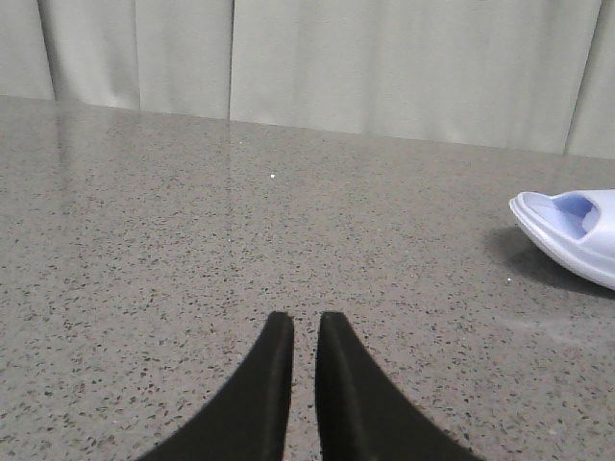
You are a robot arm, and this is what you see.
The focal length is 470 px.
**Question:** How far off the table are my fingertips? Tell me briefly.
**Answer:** I'd estimate 0.083 m.

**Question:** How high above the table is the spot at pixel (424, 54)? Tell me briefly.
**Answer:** It's 0.104 m up.

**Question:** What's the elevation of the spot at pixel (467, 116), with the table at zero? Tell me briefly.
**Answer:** Its height is 0.033 m.

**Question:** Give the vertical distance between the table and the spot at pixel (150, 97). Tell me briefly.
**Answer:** Its height is 0.019 m.

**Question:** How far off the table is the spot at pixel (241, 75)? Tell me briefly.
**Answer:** Its height is 0.059 m.

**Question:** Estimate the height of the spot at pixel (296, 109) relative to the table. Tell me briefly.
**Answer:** Its height is 0.023 m.

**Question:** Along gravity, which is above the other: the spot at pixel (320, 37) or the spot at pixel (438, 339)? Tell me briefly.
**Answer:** It's the spot at pixel (320, 37).

